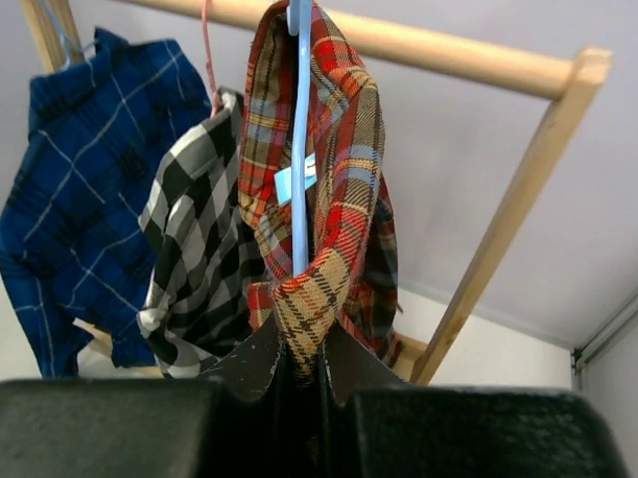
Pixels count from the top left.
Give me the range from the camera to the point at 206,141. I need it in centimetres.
About 38.4cm
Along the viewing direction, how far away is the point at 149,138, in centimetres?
About 58.1cm
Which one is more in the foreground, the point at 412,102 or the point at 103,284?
The point at 103,284
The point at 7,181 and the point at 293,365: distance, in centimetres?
About 99.9cm
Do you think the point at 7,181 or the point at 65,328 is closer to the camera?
The point at 65,328
